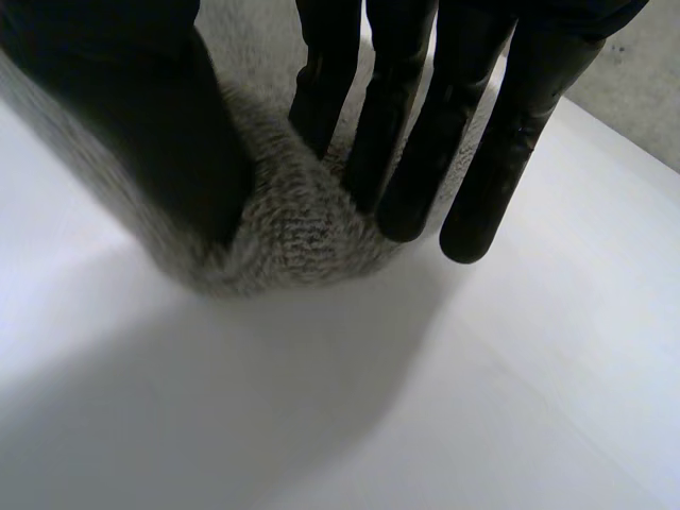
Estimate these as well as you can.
Is the spot at (551,129) at a shallower depth than the spot at (459,329)? -> No
Depth comparison between the spot at (547,362) and the spot at (481,468): which is farther? Reply in plain English. -> Ranking the spot at (547,362) and the spot at (481,468) by depth, the farther comes out as the spot at (547,362).
What depth would a depth sensor at the camera report for the spot at (500,407)? Reply in plain English. -> The picture puts the spot at (500,407) at a depth of 14.0 cm.
Along the viewing direction, how far away is the spot at (89,232)? Reply in plain English. -> From the viewpoint of this photo, the spot at (89,232) is 12.2 cm away.
How far into the scene is the spot at (51,179), counting from the camera? Reply in plain English. -> The spot at (51,179) has a depth from the camera of 12.9 cm.
Any idea how far the spot at (500,407) is from the spot at (551,129)? Reply in plain English. -> The straight-line distance between the spot at (500,407) and the spot at (551,129) is 35.9 cm.
